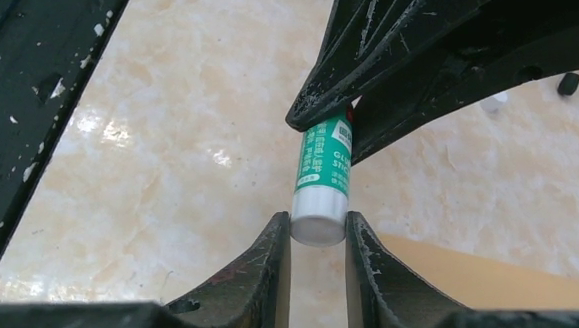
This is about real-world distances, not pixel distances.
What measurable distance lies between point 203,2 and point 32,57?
14.4 cm

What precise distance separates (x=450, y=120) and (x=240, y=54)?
0.212 meters

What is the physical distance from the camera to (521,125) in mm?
445

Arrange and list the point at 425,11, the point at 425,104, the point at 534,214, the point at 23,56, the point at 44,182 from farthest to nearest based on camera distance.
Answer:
1. the point at 534,214
2. the point at 23,56
3. the point at 44,182
4. the point at 425,104
5. the point at 425,11

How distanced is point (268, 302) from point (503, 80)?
0.111 m

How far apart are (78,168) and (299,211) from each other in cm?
21.6

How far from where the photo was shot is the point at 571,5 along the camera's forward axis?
0.403 feet

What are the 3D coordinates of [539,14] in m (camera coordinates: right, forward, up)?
(0.080, 0.130, 0.048)

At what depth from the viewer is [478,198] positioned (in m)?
0.385

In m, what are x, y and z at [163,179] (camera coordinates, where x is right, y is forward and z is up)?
(-0.087, 0.312, -0.011)

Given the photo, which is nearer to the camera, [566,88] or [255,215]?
[255,215]

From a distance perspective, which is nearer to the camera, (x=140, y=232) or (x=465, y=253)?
(x=140, y=232)

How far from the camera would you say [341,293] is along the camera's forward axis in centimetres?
31.0

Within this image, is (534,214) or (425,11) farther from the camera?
(534,214)

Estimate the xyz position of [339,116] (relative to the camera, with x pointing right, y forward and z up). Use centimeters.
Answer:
(1.9, 16.2, 1.8)

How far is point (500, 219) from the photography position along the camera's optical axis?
381 millimetres

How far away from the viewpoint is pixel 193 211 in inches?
12.13

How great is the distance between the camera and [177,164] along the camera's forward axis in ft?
1.050

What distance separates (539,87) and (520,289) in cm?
25.6

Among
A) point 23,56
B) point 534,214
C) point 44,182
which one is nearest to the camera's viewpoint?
point 44,182

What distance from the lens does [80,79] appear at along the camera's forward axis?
329mm

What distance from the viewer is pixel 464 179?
0.390 metres

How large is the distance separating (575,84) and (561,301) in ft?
0.863
